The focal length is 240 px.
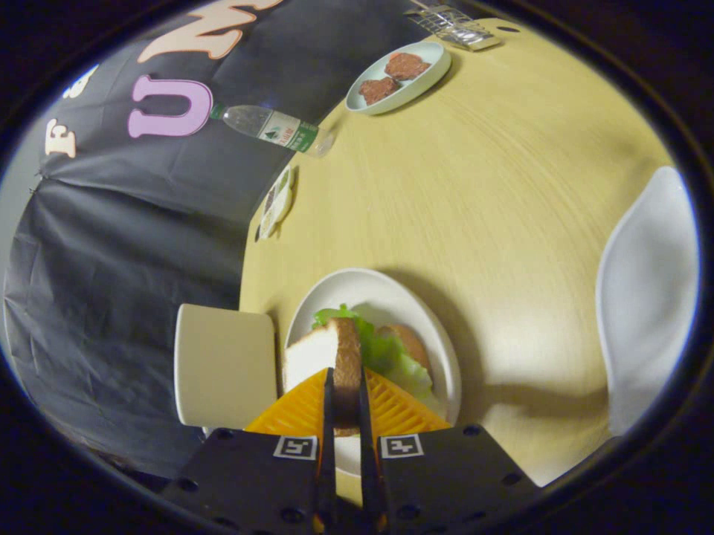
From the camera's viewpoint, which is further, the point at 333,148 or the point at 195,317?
the point at 333,148

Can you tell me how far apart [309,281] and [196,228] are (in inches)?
30.35

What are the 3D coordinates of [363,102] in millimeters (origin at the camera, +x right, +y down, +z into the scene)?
(13, -308, 308)

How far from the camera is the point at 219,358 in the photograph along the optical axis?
0.28 meters

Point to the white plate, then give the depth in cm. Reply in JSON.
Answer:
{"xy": [380, 293], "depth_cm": 19.2}

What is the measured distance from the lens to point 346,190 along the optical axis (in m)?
0.30

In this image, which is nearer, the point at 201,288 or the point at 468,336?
the point at 468,336

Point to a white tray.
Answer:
[648,297]

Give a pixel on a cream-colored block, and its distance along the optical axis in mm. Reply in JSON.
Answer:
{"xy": [224, 368], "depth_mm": 279}

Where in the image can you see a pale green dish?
(428, 78)

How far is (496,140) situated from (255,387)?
17.15 inches

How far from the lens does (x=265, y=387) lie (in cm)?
30.5

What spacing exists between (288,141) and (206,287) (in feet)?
2.35

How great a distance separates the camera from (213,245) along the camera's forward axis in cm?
83.9

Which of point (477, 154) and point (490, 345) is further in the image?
point (477, 154)

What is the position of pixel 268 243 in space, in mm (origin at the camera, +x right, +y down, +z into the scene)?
(-207, -66, 544)

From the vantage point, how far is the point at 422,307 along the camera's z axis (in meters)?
0.14

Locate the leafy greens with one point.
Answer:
[387,357]

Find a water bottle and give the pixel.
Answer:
(272, 128)

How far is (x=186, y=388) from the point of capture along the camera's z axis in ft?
0.74

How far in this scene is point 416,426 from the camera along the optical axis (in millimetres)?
75

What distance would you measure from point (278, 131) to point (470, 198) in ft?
1.10

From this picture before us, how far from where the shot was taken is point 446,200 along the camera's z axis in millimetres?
175
